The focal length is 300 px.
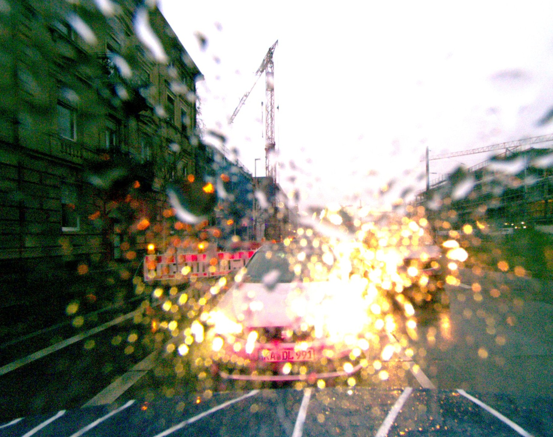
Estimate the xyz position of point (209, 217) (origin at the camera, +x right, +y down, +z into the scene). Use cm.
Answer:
(-590, 0, 2827)

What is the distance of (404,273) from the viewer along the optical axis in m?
7.03

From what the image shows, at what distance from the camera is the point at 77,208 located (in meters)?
13.2

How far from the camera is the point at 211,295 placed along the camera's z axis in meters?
11.2

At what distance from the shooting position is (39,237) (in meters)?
11.2

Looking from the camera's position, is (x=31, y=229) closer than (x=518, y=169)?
Yes

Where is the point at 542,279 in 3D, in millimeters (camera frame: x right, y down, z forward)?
(8087, 1845, 7945)

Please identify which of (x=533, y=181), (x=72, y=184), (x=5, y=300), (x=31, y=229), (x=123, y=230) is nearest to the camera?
(x=5, y=300)

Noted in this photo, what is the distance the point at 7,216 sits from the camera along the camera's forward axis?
10.3m

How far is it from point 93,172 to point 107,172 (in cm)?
50

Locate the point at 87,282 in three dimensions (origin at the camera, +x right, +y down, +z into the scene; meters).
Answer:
(-6.60, 2.32, 11.21)

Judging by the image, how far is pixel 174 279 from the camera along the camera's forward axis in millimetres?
10945

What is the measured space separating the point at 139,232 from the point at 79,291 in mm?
7625

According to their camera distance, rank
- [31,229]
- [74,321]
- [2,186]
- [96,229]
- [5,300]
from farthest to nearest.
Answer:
[96,229], [31,229], [2,186], [5,300], [74,321]

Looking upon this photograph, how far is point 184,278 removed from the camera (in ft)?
36.2

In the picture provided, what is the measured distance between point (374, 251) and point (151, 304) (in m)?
7.69

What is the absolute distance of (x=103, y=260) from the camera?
13998 mm

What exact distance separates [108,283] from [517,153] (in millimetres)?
79977

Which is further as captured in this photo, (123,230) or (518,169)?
(518,169)

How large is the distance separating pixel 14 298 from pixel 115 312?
3.26m

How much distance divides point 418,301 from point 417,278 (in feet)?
1.81

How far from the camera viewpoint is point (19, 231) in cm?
1056

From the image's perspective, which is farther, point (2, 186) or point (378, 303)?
point (2, 186)
